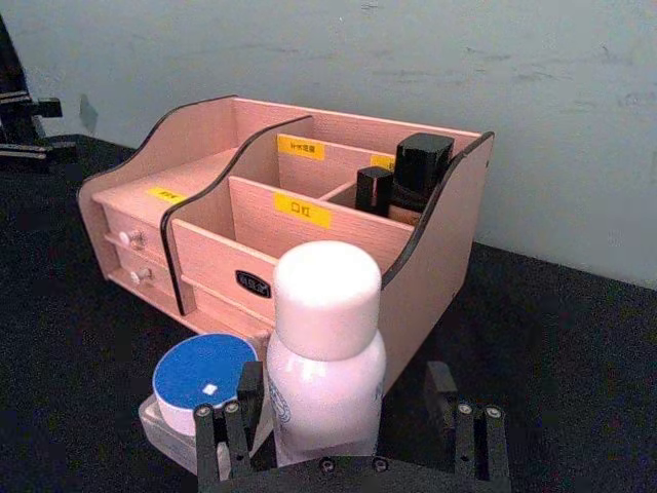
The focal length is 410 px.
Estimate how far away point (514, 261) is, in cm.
39.8
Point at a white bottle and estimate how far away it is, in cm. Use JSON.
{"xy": [324, 351], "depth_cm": 12.7}
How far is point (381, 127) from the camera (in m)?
0.347
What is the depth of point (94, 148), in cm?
76.8
